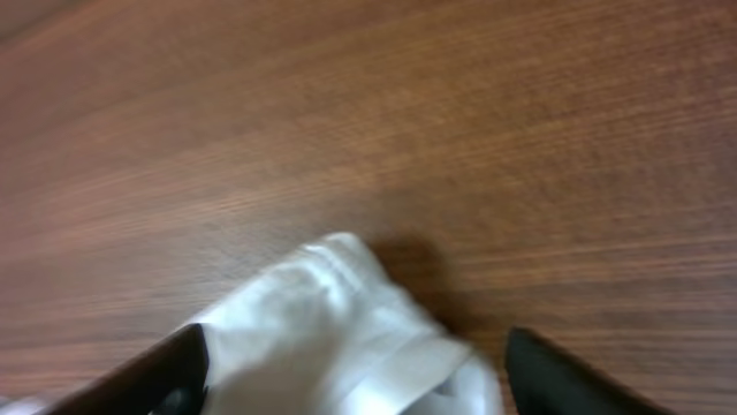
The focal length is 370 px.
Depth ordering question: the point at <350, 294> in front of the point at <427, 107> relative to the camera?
Yes

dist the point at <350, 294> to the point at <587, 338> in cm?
roughly 7.6 cm

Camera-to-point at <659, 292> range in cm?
Roughly 11.1 cm from the viewpoint.

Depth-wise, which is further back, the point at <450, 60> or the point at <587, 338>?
The point at <450, 60> is the more distant one.

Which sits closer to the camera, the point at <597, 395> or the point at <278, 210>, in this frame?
That would be the point at <597, 395>.

